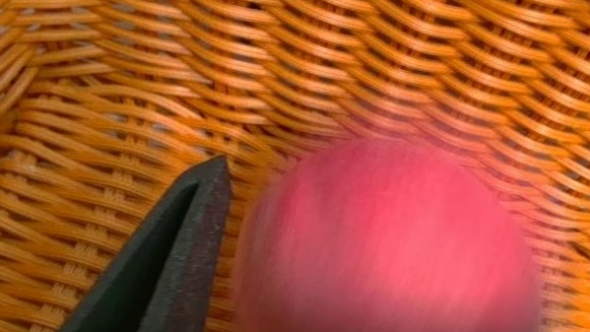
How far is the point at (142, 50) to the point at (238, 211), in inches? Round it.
2 inches
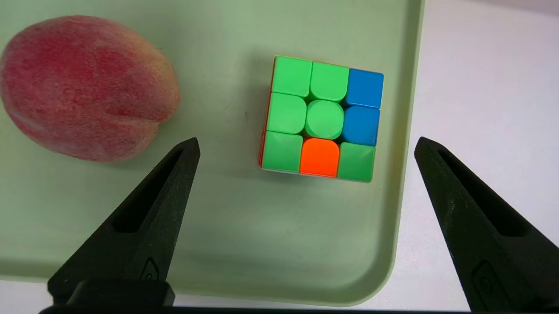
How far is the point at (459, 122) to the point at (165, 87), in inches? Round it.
8 inches
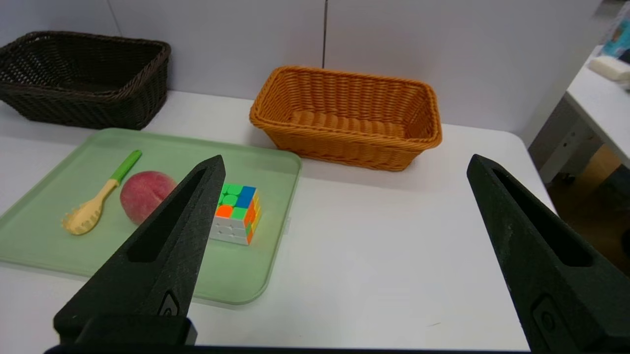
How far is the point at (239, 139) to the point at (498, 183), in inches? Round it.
21 inches
